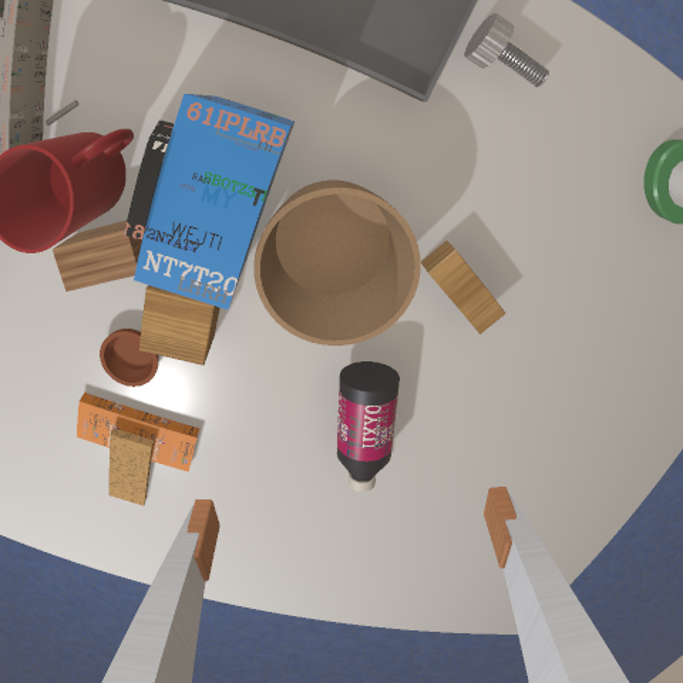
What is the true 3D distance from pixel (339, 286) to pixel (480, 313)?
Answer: 13.4 cm.
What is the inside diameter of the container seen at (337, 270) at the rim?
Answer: 11.6 cm.
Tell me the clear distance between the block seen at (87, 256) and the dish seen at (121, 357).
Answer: 6.0 cm.
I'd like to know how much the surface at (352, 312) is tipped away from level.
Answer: 85°.
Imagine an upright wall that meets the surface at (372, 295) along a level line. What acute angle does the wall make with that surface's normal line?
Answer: 85°.
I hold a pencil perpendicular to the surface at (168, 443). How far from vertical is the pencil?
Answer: 0°.
